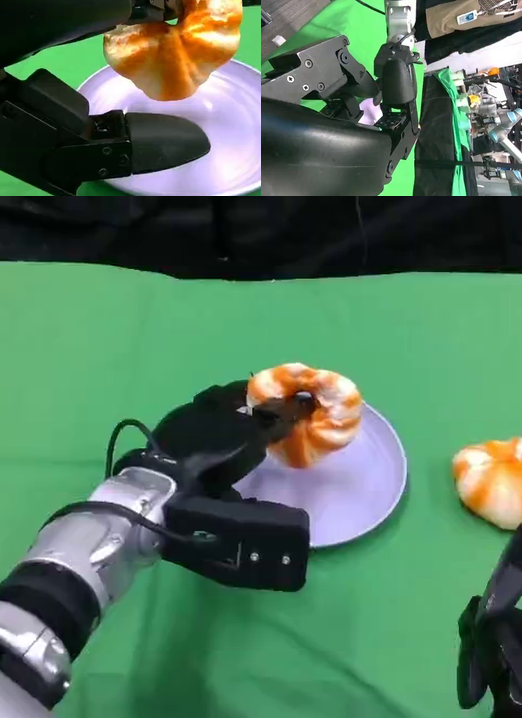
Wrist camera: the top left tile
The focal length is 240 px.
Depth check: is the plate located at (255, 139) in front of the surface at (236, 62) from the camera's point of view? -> Yes
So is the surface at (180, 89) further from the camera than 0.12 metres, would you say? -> Yes
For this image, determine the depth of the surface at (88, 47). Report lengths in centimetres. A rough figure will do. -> 39 centimetres
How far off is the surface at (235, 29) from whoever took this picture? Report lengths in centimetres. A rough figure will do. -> 16 centimetres
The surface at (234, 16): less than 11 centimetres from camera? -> No
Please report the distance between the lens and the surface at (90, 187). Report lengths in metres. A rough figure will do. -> 0.18 metres
